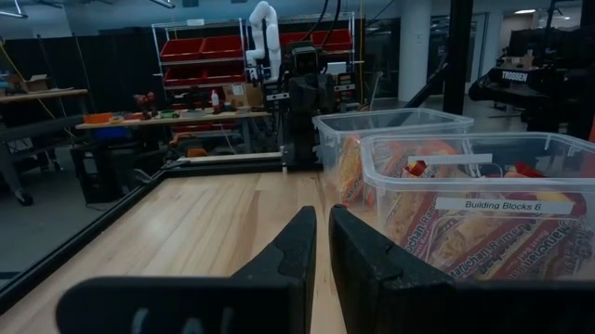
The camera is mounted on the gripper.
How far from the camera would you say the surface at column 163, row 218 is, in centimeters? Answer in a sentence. The depth at the surface at column 163, row 218 is 55.1 cm.
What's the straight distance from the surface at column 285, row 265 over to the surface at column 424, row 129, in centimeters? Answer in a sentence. The distance from the surface at column 285, row 265 to the surface at column 424, row 129 is 47.5 cm.
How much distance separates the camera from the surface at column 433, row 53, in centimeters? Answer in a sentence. The estimated depth of the surface at column 433, row 53 from the camera is 484.5 cm.
